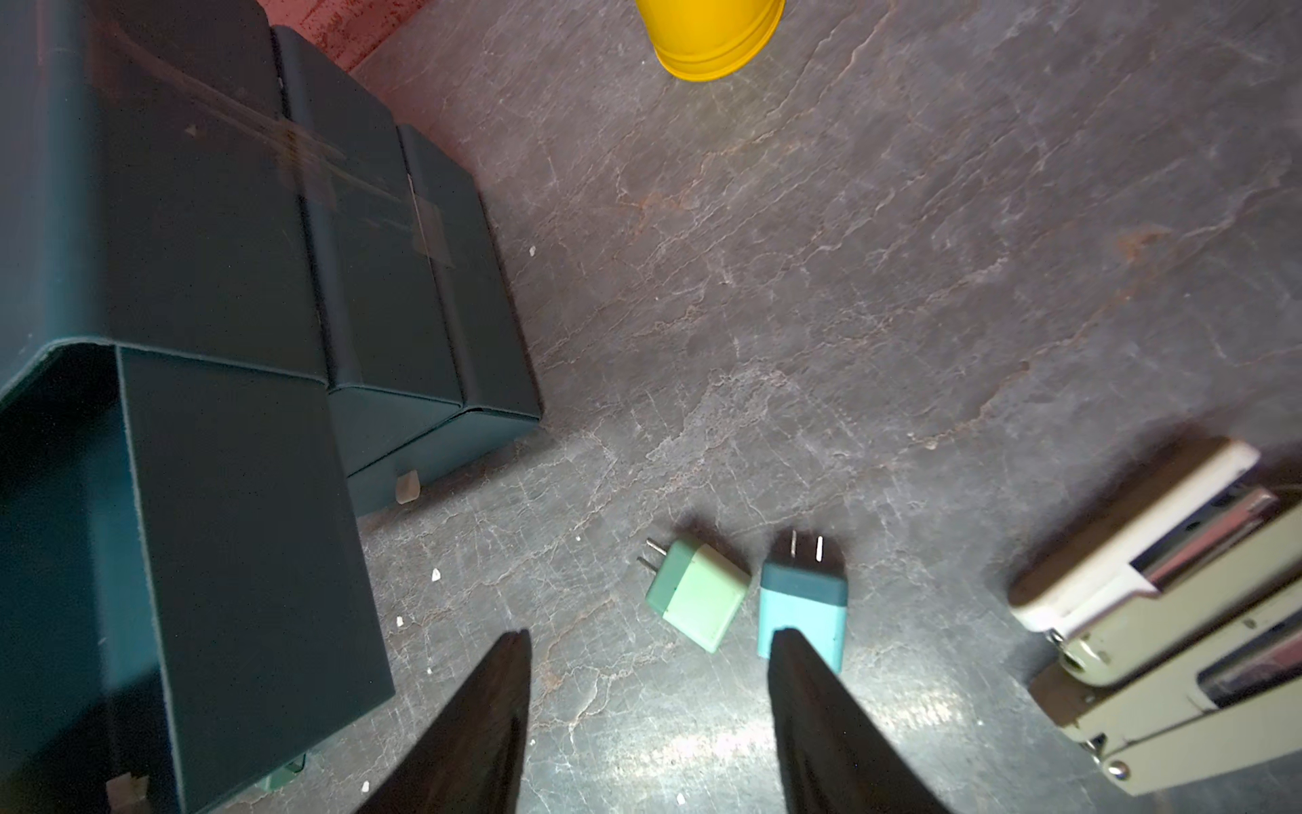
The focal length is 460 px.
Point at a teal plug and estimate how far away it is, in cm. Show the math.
Location: (802, 595)
Edge pixels: (759, 597), (846, 604)
Apparent span = sqrt((846 - 759)^2 + (604 - 597)^2) = 87 px
True span: about 4.1 cm
Distance = focal length * true span / apparent span = 460 * 4.1 / 87 = 21.7 cm
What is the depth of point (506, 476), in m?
0.33
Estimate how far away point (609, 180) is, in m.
0.33
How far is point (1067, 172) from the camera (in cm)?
22.8
